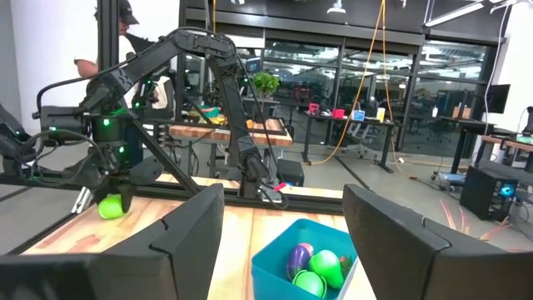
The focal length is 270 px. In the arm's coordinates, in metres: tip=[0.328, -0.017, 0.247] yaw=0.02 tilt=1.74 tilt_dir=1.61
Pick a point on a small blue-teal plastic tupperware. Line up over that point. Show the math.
Small blue-teal plastic tupperware: at (308, 232)
Spot straight below the gripper: below the picture
Gap right in the picture ≈ 0.094 m
Gap up in the picture ≈ 0.369 m
Picture right, in the arm's axes = (cos(yaw), sin(yaw)) = (cos(0.02), sin(0.02)) = (1.000, 0.020)
Picture up, in the arm's axes = (-sin(yaw), cos(yaw)) = (-0.020, 1.000)
Move = gap right × picture right + gap up × picture up = 0.094 × (1.000, 0.020) + 0.369 × (-0.020, 1.000) = (0.087, 0.371) m
Goal = tip + move = (0.328, -0.017) + (0.087, 0.371) = (0.415, 0.354) m
Distance to move = √(0.087² + 0.371²) = 0.381 m
Already lined up (within 0.02 m)? 0.381 ≥ 0.02, so no
